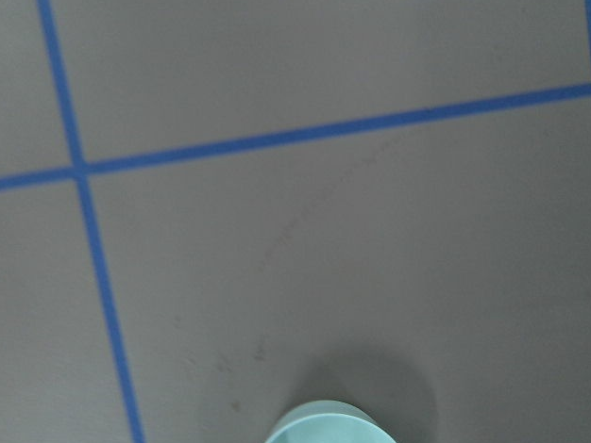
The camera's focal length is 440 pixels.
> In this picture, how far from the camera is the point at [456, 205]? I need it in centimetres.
Approximately 34.2 centimetres.
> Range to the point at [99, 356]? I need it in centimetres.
Approximately 34.8 centimetres.
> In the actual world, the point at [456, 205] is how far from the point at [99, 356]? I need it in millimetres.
Approximately 306 millimetres.
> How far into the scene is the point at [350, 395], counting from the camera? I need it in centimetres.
Approximately 35.3 centimetres.
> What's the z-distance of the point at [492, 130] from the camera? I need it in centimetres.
Approximately 33.8 centimetres.
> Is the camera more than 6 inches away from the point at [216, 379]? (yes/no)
Yes.
